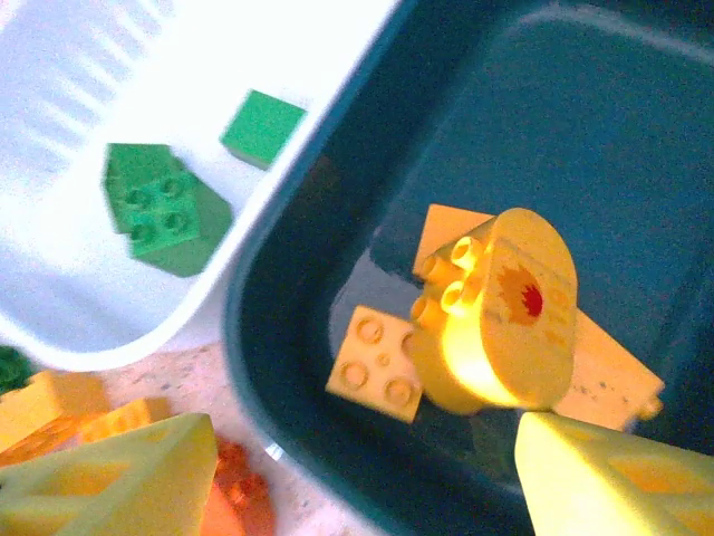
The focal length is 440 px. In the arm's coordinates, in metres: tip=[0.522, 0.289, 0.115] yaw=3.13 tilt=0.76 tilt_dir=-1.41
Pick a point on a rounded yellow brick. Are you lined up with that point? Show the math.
Rounded yellow brick: pixel (508, 313)
Where the gripper would land if lowered straight down: (398, 420)
Gap right in the picture ≈ 0.037 m
Gap up in the picture ≈ 0.030 m
Picture right, in the arm's axes = (cos(yaw), sin(yaw)) = (cos(3.13), sin(3.13)) = (-1.000, 0.012)
Picture up, in the arm's axes = (-sin(yaw), cos(yaw)) = (-0.012, -1.000)
Move = gap right × picture right + gap up × picture up = 0.037 × (-1.000, 0.012) + 0.030 × (-0.012, -1.000) = (-0.037, -0.030) m
Target = tip + move = (0.522, 0.289) + (-0.037, -0.030) = (0.485, 0.259) m
Length of the move = √((-0.037)² + (-0.030)²) = 0.048 m
Lined up (within 0.02 m)? 0.048 ≥ 0.02, so no
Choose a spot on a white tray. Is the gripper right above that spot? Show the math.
White tray: pixel (67, 324)
Where the gripper would land if lowered straight down: (398, 420)
Gap right in the picture ≈ -0.126 m
Gap up in the picture ≈ 0.037 m
Picture right, in the arm's axes = (cos(yaw), sin(yaw)) = (cos(3.13), sin(3.13)) = (-1.000, 0.012)
Picture up, in the arm's axes = (-sin(yaw), cos(yaw)) = (-0.012, -1.000)
Move = gap right × picture right + gap up × picture up = -0.126 × (-1.000, 0.012) + 0.037 × (-0.012, -1.000) = (0.126, -0.039) m
Target = tip + move = (0.522, 0.289) + (0.126, -0.039) = (0.648, 0.250) m
Length of the move = √(0.126² + (-0.039)²) = 0.132 m
Lined up (within 0.02 m)? 0.132 ≥ 0.02, so no
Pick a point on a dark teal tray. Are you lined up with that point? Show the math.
Dark teal tray: pixel (268, 369)
Where the gripper would land if lowered straight down: (398, 420)
Gap right in the picture ≈ -0.039 m
Gap up in the picture ≈ 0.018 m
Picture right, in the arm's axes = (cos(yaw), sin(yaw)) = (cos(3.13), sin(3.13)) = (-1.000, 0.012)
Picture up, in the arm's axes = (-sin(yaw), cos(yaw)) = (-0.012, -1.000)
Move = gap right × picture right + gap up × picture up = -0.039 × (-1.000, 0.012) + 0.018 × (-0.012, -1.000) = (0.039, -0.018) m
Target = tip + move = (0.522, 0.289) + (0.039, -0.018) = (0.561, 0.271) m
Length of the move = √(0.039² + (-0.018)²) = 0.043 m
Lined up (within 0.02 m)? 0.043 ≥ 0.02, so no
